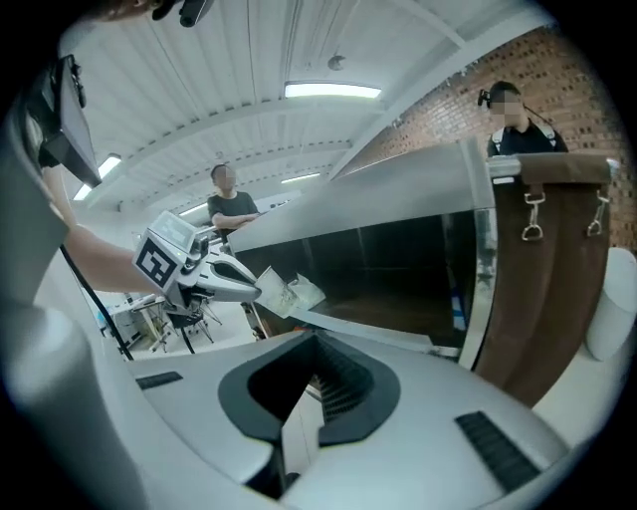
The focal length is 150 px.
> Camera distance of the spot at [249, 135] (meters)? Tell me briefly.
Seen from the camera, the spot at [249, 135] lies at a depth of 1.871 meters.
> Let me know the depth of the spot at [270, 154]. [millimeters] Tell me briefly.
The camera sees the spot at [270, 154] at a depth of 2564 millimeters.
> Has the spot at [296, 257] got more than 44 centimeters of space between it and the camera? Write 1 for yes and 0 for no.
1
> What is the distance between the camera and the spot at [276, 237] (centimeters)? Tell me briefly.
Looking through the camera, the spot at [276, 237] is about 33.5 centimeters away.
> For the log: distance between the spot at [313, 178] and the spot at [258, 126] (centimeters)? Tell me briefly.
The distance of the spot at [313, 178] from the spot at [258, 126] is about 221.7 centimeters.
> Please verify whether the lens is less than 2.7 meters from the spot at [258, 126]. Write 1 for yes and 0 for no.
1
